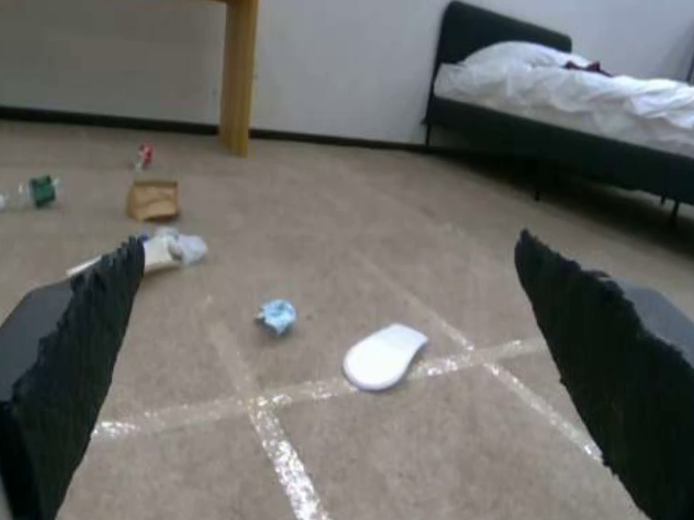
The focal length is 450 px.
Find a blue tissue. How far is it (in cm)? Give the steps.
Position in the image: (275, 314)
Edge pixels: (263, 304), (292, 325)
Apparent span = √((292 - 263)² + (325 - 304)²) = 36 px
Actual span ≈ 8.0 cm
Distance from the camera = focal length · actual span / apparent span = 450 · 8.0 / 36 = 100.0 cm
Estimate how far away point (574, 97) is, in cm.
235.1
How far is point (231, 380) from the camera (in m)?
0.788
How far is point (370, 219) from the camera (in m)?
1.731
